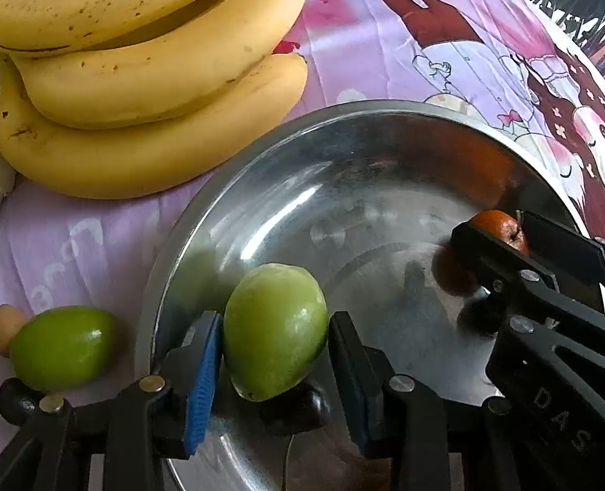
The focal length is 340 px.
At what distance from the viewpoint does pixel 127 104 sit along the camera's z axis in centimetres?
11.3

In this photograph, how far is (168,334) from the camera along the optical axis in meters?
0.113

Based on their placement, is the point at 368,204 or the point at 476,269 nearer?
the point at 476,269

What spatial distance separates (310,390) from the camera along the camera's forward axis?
0.124 meters

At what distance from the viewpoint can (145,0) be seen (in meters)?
0.094

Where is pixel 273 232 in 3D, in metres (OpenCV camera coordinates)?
(-0.013, -0.006, 0.152)

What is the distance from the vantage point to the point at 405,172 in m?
0.168

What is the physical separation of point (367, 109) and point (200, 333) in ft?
0.384

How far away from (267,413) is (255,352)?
0.130 ft

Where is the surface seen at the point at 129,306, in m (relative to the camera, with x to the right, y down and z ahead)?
(-0.079, 0.029, 0.139)

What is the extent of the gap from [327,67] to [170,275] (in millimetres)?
162

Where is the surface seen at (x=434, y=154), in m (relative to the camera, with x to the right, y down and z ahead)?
(0.070, -0.047, 0.163)

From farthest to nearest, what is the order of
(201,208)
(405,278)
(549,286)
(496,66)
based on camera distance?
(496,66)
(405,278)
(201,208)
(549,286)

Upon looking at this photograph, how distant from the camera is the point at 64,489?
0.136 ft

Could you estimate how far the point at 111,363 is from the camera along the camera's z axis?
0.416 ft

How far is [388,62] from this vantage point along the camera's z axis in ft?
0.662

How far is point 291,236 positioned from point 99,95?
0.344 ft

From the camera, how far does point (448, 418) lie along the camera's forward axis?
7.1 centimetres

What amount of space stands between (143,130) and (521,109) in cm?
25.7

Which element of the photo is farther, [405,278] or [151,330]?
[405,278]

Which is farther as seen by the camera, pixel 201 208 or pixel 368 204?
pixel 368 204

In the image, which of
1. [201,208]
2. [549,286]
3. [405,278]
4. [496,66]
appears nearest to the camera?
[549,286]

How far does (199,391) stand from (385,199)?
127 millimetres
